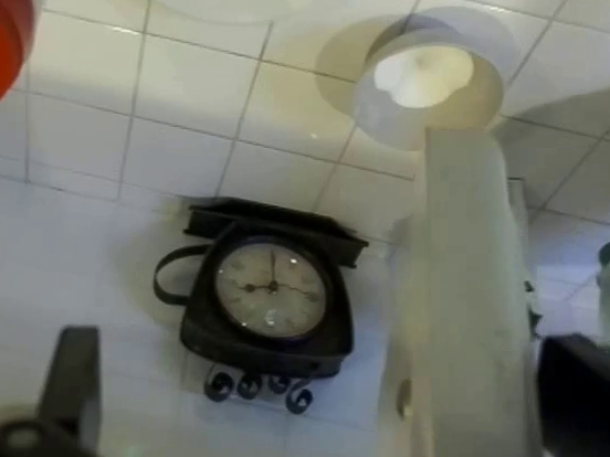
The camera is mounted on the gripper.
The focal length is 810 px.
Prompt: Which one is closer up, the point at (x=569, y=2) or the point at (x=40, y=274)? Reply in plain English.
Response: In this photo, of the point at (x=569, y=2) and the point at (x=40, y=274), the one closer to the camera is the point at (x=569, y=2).

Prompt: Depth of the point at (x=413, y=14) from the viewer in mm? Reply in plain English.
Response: The point at (x=413, y=14) has a depth from the camera of 732 mm.

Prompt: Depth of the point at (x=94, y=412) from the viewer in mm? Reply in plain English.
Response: Seen from the camera, the point at (x=94, y=412) lies at a depth of 133 mm.

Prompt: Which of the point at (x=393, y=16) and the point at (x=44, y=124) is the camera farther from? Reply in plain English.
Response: Of the point at (x=393, y=16) and the point at (x=44, y=124), the more remote from the camera is the point at (x=44, y=124).

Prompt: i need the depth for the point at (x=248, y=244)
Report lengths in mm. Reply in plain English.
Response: Along the camera's viewing axis, the point at (x=248, y=244) is 921 mm out.

